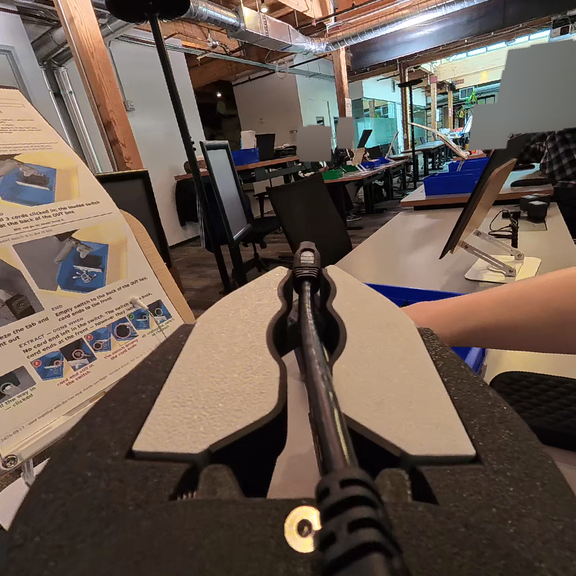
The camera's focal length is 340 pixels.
**Say which is more distant from the camera: the point at (563,317) or the point at (156,457).**
The point at (563,317)

**the point at (464,413) vs the point at (575,154), which is further away**
The point at (575,154)

**Tell me the distance between the point at (575,154) and the point at (563,317).**
Around 204.5 cm

**Next, the distance between the point at (156,457) and the point at (168,60).**
Around 226.9 cm

**For this image, determine the depth of the point at (509,191).**
Around 171.3 cm

**Verify: the point at (132,301) has smaller depth from the camera than the point at (168,60).**
Yes

**Kindly provide the distance between the point at (509,191) and the point at (464,413).**
Around 206.5 cm

